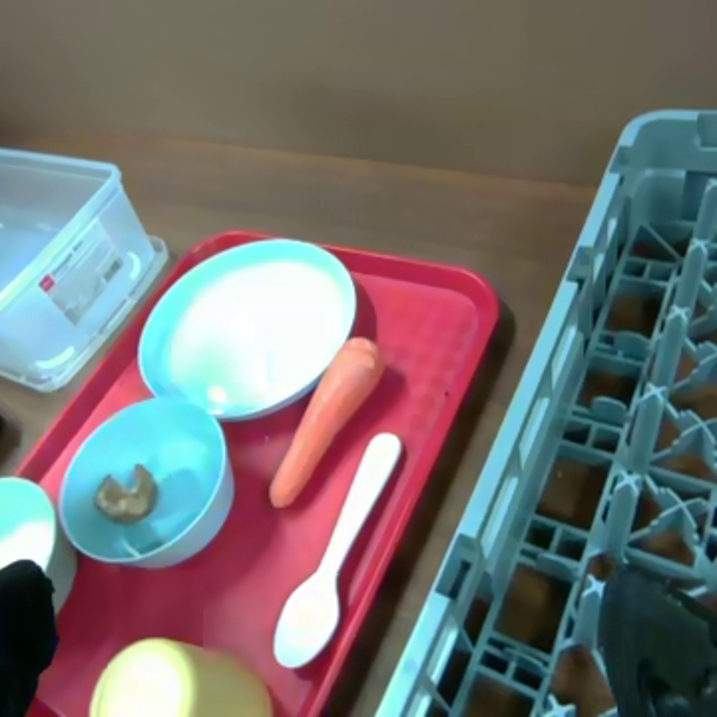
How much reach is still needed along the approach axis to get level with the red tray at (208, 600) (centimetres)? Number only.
23.5

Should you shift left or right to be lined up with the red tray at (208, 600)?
left

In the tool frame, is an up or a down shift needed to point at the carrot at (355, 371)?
down

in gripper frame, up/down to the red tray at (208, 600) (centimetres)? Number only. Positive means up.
-23.9

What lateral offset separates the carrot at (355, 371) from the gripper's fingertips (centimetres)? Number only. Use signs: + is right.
1.9

